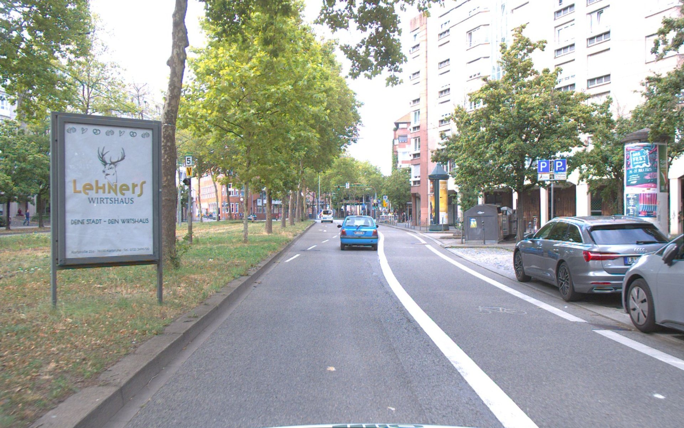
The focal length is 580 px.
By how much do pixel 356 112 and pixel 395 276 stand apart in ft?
130

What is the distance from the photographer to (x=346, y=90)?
4482 cm

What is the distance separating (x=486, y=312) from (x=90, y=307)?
5.74 meters

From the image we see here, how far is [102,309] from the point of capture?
24.5 feet

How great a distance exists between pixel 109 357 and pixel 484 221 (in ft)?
75.8

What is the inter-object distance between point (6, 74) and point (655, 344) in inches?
1119

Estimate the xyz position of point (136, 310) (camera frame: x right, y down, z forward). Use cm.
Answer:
(-278, 126, 759)

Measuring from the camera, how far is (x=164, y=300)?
27.3 ft

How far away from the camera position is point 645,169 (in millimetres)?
21130

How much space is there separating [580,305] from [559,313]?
1085mm

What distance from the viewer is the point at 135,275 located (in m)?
11.4

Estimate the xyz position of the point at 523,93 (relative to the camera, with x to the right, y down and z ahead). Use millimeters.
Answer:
(7783, -4904, 25406)

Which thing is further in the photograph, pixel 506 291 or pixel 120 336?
pixel 506 291

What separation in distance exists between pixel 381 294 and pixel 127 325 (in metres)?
5.24

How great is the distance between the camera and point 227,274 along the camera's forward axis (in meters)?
12.0

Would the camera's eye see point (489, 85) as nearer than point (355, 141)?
Yes

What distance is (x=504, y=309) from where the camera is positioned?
940cm

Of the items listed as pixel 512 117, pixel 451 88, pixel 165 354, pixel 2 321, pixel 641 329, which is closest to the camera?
pixel 165 354

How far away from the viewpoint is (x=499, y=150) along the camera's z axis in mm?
25544

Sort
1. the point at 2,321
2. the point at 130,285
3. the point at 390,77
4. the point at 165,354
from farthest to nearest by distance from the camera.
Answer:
the point at 390,77 > the point at 130,285 > the point at 2,321 > the point at 165,354

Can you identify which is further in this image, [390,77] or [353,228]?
[353,228]

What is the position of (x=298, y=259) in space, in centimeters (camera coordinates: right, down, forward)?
(-164, 154, 1899)

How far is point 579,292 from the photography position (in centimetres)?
1000
